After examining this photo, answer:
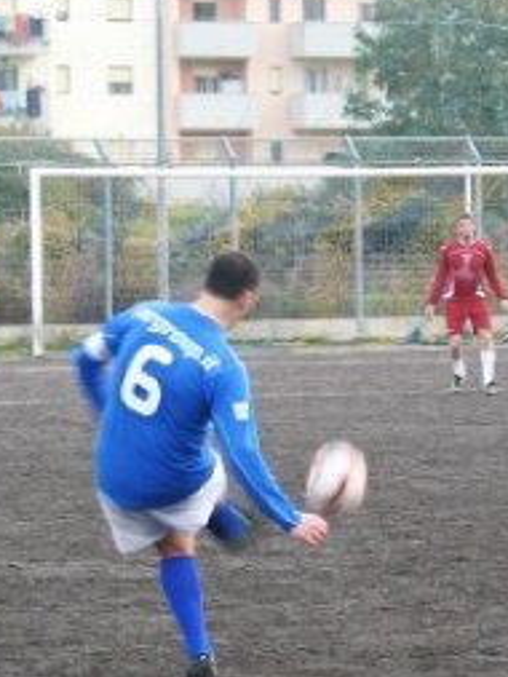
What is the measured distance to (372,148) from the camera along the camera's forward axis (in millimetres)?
57414

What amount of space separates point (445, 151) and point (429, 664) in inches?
1956

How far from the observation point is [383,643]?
468 inches

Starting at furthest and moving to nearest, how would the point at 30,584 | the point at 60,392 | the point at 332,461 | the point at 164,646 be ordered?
the point at 60,392 → the point at 30,584 → the point at 164,646 → the point at 332,461

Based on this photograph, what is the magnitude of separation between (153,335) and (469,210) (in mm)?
37255

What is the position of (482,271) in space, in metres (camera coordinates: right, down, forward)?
(2.49, -0.73, 31.28)

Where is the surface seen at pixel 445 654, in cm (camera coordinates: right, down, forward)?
(78, 128, 1156)

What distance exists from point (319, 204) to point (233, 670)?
36.8 metres

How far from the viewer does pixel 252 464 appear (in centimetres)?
1012

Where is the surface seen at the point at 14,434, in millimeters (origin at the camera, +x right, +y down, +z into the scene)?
(-2086, 838, 24959)

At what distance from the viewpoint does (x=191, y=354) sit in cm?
1049

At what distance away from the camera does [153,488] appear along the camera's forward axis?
10792 millimetres

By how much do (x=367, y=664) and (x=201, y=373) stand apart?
1574 mm

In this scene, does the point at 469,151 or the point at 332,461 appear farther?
the point at 469,151

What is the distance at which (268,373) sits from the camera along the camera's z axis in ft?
120

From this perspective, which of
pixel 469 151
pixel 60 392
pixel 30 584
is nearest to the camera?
pixel 30 584

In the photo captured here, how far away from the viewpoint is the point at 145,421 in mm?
10683

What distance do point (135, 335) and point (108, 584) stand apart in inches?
144

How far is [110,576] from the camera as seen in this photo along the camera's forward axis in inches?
568

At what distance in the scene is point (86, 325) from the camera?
4545 cm

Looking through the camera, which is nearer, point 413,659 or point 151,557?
point 413,659

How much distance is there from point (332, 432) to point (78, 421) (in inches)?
110
